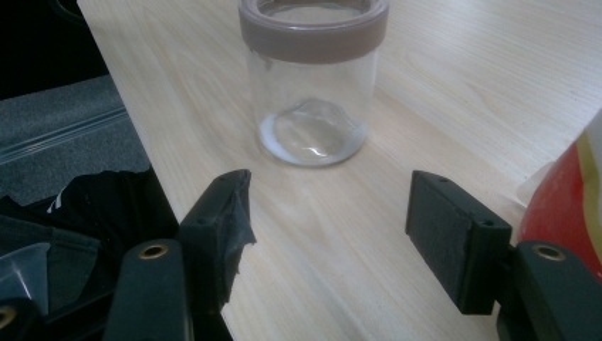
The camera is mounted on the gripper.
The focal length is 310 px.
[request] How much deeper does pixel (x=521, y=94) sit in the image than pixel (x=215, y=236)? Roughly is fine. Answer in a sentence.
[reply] I'd say 193mm.
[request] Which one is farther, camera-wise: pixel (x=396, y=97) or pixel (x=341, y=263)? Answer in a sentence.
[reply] Pixel (x=396, y=97) is further.
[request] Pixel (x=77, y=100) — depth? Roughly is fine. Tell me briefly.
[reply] About 1389mm.
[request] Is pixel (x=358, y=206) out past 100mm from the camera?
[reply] Yep.
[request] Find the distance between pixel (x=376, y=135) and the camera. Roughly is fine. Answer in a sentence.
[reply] The camera is 228mm from pixel (x=376, y=135).
